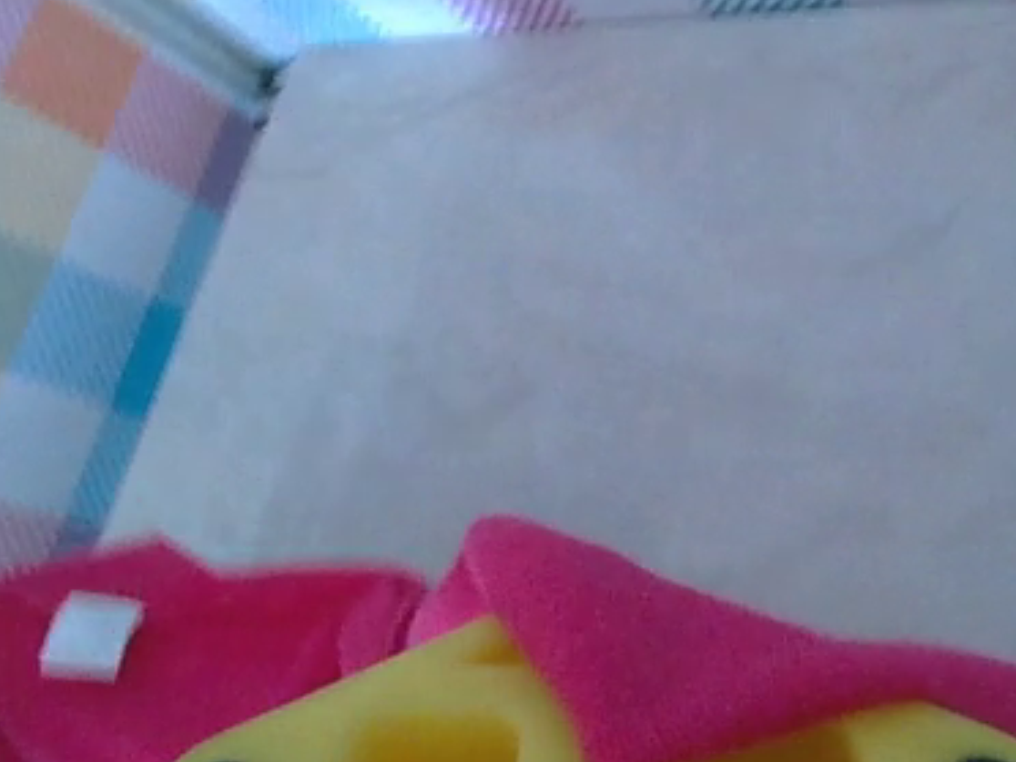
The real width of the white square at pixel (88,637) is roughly 3 centimetres.
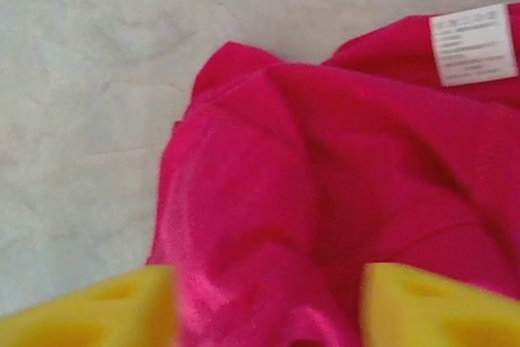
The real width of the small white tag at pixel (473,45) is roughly 3 centimetres.
